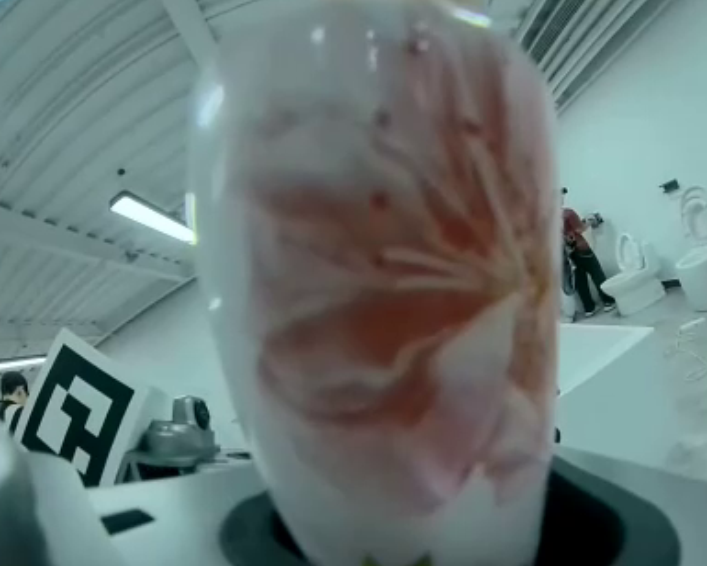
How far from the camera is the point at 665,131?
53.42 inches

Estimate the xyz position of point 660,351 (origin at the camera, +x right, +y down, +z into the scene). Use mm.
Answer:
(1124, 246, 601)

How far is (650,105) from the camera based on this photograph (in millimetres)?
1410

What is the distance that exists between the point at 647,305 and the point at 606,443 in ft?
8.066

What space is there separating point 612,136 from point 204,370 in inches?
234.82

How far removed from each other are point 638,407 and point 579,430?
0.959ft

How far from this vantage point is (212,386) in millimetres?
3846

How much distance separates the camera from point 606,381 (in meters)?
0.627

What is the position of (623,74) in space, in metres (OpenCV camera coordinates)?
(2.413, -2.238, 1.554)

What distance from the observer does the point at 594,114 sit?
212.3 centimetres

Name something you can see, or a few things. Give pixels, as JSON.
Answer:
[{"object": "clear plastic bottle", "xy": [397, 261]}]

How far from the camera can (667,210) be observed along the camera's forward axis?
1.600m

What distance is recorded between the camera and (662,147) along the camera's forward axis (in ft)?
4.780

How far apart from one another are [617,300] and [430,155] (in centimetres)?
328.8

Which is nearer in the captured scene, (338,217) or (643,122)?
(338,217)

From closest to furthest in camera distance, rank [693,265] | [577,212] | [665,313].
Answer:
1. [693,265]
2. [665,313]
3. [577,212]

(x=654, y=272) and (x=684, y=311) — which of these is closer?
(x=684, y=311)

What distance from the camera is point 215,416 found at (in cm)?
372.5
